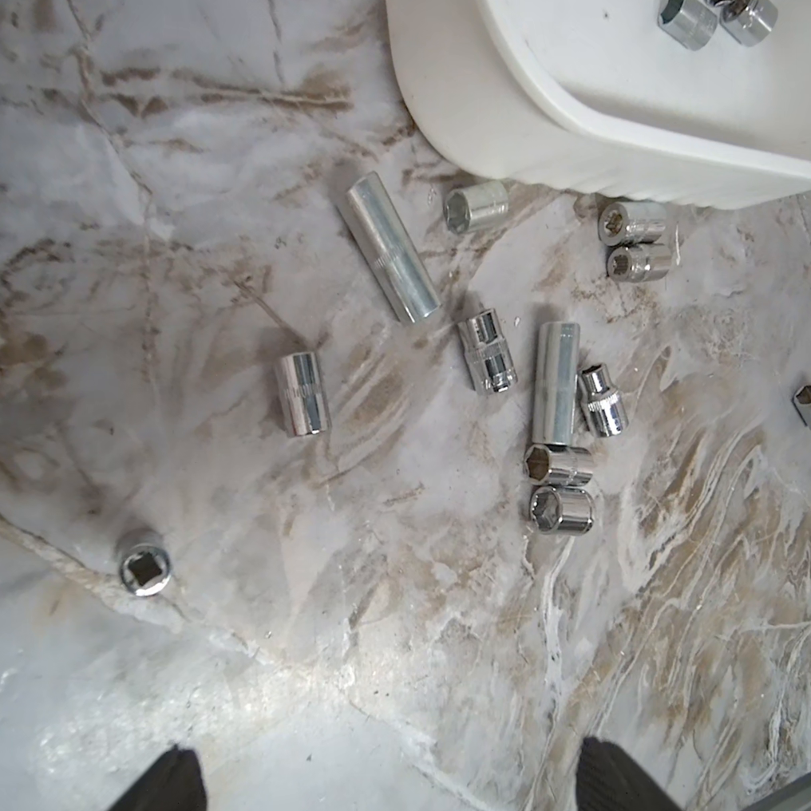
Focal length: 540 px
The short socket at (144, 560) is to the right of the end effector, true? no
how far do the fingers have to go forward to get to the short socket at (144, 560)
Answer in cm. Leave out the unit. 5.9
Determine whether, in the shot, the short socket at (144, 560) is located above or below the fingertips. above
